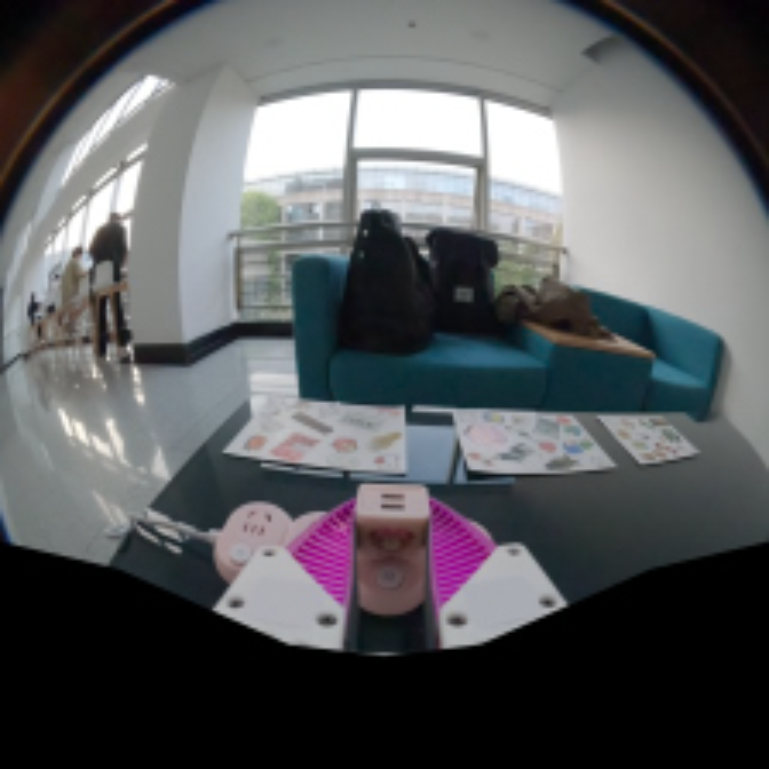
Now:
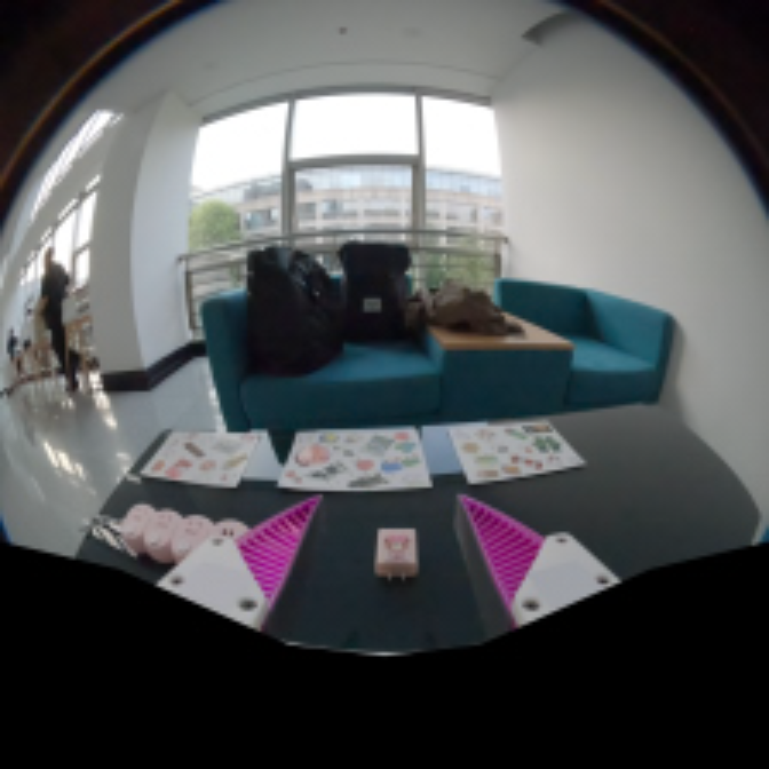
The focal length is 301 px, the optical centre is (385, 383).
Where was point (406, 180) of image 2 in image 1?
[470, 181]
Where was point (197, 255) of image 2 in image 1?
[249, 234]
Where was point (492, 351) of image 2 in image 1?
[595, 351]
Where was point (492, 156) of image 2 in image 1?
[553, 166]
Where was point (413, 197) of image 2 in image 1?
[476, 198]
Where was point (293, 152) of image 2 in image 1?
[355, 141]
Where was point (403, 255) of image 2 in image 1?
[492, 250]
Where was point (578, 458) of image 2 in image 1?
[693, 448]
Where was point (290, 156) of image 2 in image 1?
[352, 144]
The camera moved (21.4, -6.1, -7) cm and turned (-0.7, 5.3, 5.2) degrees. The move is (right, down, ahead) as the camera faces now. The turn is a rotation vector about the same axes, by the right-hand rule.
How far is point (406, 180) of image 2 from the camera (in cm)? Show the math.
Same point in image 1: (470, 181)
Lens distortion: too large to triangulate
Depth ≈ 246.5 cm
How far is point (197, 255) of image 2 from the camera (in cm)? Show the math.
Same point in image 1: (249, 234)
Lens distortion: too large to triangulate
Depth ≈ 240.6 cm
